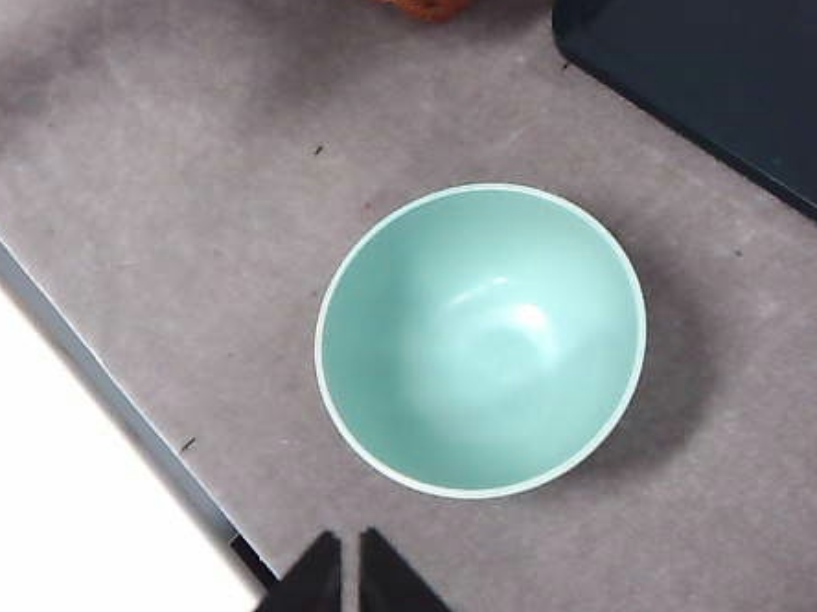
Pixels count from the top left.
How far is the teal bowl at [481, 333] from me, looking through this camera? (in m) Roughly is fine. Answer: approximately 0.36 m
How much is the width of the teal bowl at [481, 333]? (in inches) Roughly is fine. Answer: approximately 5 in
